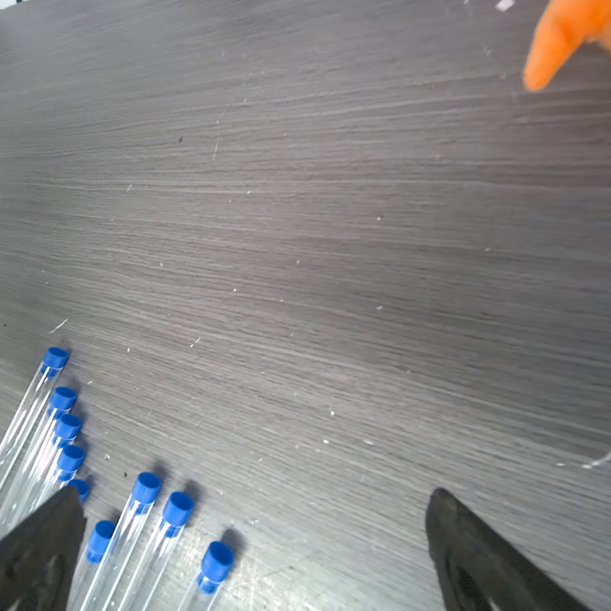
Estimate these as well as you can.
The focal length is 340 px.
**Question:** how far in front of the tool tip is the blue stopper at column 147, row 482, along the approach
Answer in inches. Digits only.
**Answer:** 3.4

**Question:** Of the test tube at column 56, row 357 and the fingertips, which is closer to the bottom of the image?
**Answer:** The fingertips.

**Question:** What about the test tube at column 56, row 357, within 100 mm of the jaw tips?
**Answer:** Nope.

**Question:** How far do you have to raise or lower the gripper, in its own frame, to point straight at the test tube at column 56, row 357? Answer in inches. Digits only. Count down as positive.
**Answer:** 2.7

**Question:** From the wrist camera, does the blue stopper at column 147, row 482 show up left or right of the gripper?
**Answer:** left

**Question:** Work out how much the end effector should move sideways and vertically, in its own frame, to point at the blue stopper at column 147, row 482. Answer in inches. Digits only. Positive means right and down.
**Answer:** [-3.0, 4.0]

